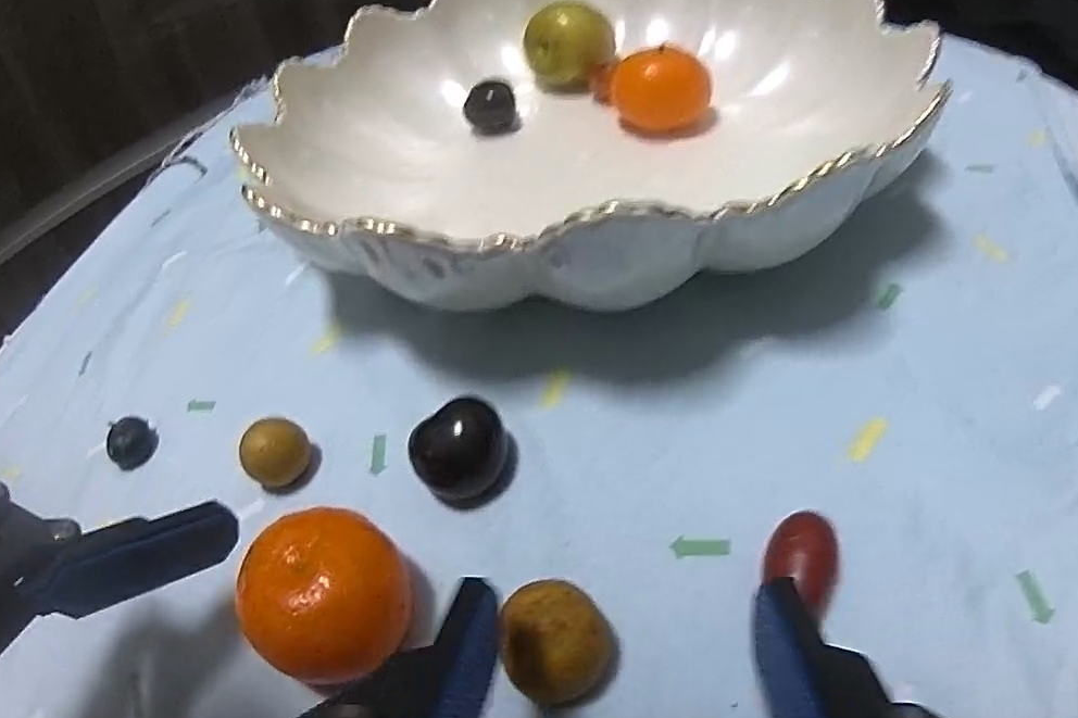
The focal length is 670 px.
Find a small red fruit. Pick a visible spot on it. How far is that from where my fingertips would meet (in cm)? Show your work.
Where the fingertips would meet: at (632, 597), depth ≈ 12.9 cm
Small red fruit: at (801, 551), depth ≈ 14.9 cm
Forward = object depth - fingertip depth = 14.9 - 12.9 = 2.0 cm
Right of the fingertips ≈ 3.9 cm
Down from the fingertips ≈ -0.5 cm
Straight-line distance = √(forward² + right² + down²) = √(2.0² + 3.9² + (-0.5)²) = 4.4 cm
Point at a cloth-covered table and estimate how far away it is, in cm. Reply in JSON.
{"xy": [942, 372], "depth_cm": 19.3}
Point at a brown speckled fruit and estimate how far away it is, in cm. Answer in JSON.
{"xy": [556, 639], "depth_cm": 13.6}
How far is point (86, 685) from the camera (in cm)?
14.6
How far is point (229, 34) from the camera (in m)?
0.513
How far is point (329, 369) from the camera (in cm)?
22.1
